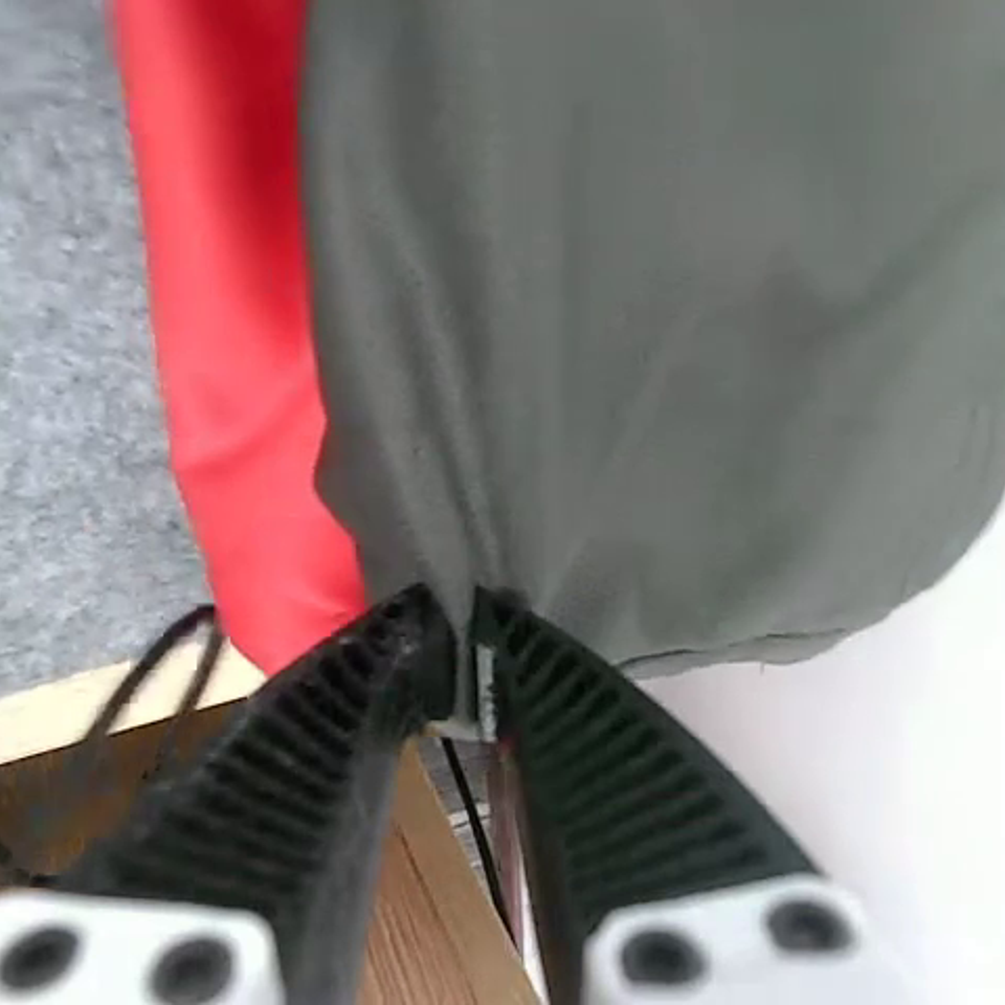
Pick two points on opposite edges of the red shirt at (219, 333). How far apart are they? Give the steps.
True size ≈ 2.6 cm
Opposite edges: (153, 340), (309, 324)
Apparent size = √((309 − 153)² + (340 − 324)²) = 157 px
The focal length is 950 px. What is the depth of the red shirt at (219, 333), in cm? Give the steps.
Depth = focal length × true size / apparent size = 950 × 2.6 / 157 = 15.7 cm
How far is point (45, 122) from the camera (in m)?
0.140
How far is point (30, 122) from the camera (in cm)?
14.0
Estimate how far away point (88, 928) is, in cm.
7.4
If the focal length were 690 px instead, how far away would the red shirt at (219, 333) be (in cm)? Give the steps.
Depth = focal length × true size / apparent size = 690 × 2.6 / 157 = 11.4 cm
